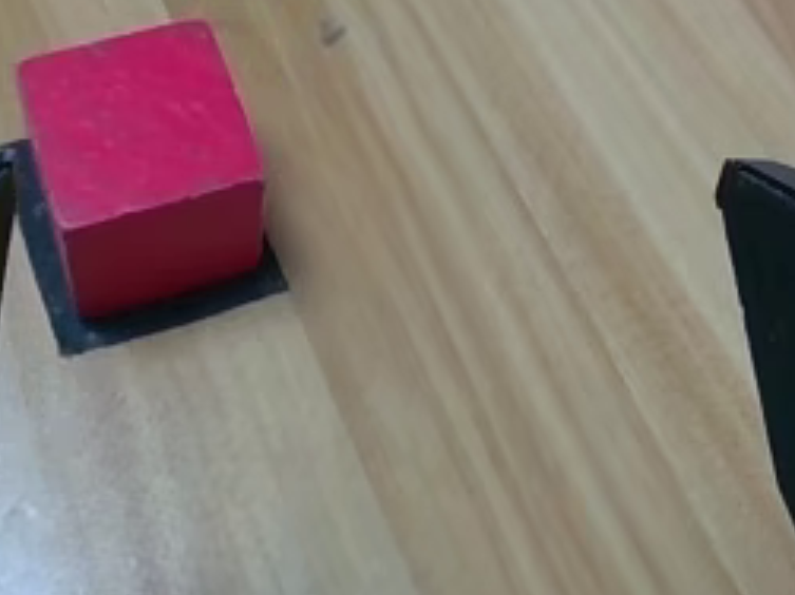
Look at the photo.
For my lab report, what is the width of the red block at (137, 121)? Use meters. 0.040 meters
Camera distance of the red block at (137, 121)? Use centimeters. 24.1 centimeters
